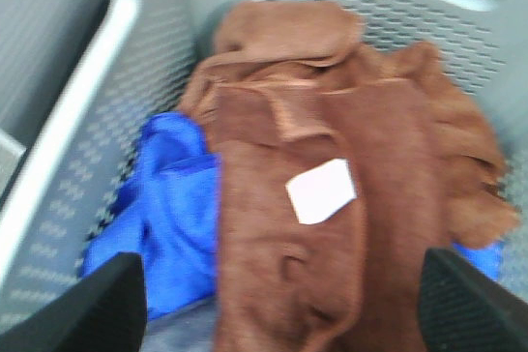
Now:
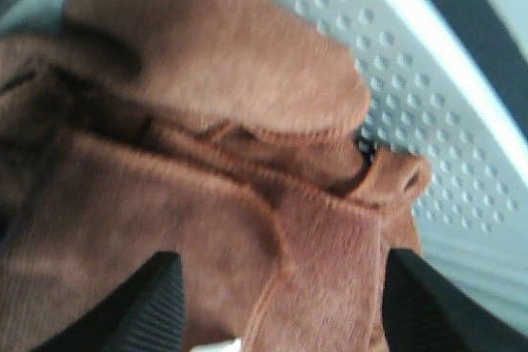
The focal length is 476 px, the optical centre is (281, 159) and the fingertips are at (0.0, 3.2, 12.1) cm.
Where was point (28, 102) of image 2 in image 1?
[219, 89]
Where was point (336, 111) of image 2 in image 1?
[341, 29]
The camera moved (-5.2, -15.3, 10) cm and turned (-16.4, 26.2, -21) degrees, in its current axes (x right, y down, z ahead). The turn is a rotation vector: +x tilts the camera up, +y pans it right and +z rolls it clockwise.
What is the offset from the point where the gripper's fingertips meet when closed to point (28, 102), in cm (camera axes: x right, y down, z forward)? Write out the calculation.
Match in image 1: (219, 89)
Lens distortion: small
Corrected for the turn = (219, 89) rotated by (16.4, -26.2, 21) degrees = (19, -159)
Shift in y = -159 - 102 = -261 px
Pixels from centre = -159 - 159 = -318 px
Depth = (focal length * move down - pixels from centre * move ahead) / shift = (476 * (-15.3) - (-318) * 10) / (-261) = (-7282.8 - (-3180)) / (-261) = -4102.8 / (-261) = 15.7 cm
Right of the camera = (x - centre x) * depth / focal length = (28 - 281) * 15.7 / 476 = -8.3 cm
Down from the camera = (y - centre y) * depth / focal length = (102 - 159) * 15.7 / 476 = -1.9 cm
From the fingertips = (right, down, depth) - fingertips = (-8.3, -1.9, 15.7) - (0.0, 3.2, 12.1) = (-8.3, -5.1, 3.6) cm
If I closed now, would that point be between the fingertips? no
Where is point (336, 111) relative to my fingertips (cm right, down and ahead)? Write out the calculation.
Match in image 1: (341, 29)
Lens distortion: small
Corrected for the turn = (341, 29) rotated by (16.4, -26.2, 21) degrees = (194, -146)
Shift in y = -146 - 111 = -257 px
Pixels from centre = -146 - 159 = -305 px
Depth = (focal length * move down - pixels from centre * move ahead) / shift = (476 * (-15.3) - (-305) * 10) / (-257) = (-7282.8 - (-3050)) / (-257) = -4232.8 / (-257) = 16.5 cm
Right of the camera = (x - centre x) * depth / focal length = (336 - 281) * 16.5 / 476 = 1.9 cm
Down from the camera = (y - centre y) * depth / focal length = (111 - 159) * 16.5 / 476 = -1.7 cm
From the fingertips = (right, down, depth) - fingertips = (1.9, -1.7, 16.5) - (0.0, 3.2, 12.1) = (1.9, -4.9, 4.4) cm
If I closed now, would that point be between the fingertips? no
